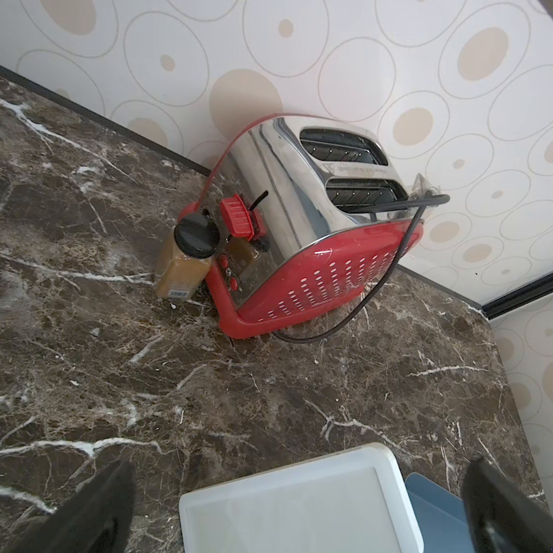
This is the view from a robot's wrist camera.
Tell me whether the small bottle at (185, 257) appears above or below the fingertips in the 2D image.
The small bottle at (185, 257) appears above the fingertips in the 2D image.
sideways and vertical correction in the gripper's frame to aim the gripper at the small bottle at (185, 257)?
Go 11 cm left and 3 cm down.
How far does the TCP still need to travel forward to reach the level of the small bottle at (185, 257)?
24 cm in the pointing direction.
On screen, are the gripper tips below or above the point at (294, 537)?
In the 2D image, the gripper tips are above the point at (294, 537).
